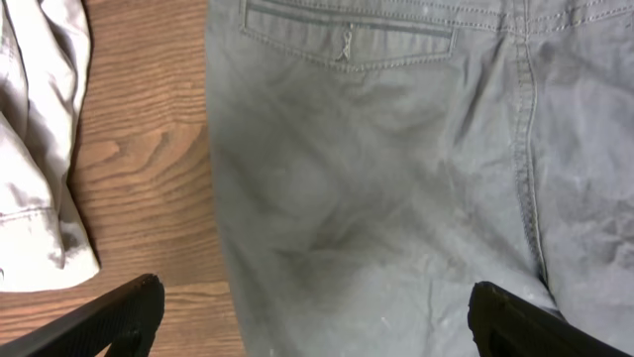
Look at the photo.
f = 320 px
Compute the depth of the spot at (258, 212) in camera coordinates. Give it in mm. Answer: Around 243 millimeters.
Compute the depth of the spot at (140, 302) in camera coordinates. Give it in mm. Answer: Around 84 millimeters.
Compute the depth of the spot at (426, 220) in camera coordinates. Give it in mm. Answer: Around 238 millimeters.
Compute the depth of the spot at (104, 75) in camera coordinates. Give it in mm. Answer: Around 225 millimeters.
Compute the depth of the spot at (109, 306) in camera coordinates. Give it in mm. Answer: Around 72 millimeters.
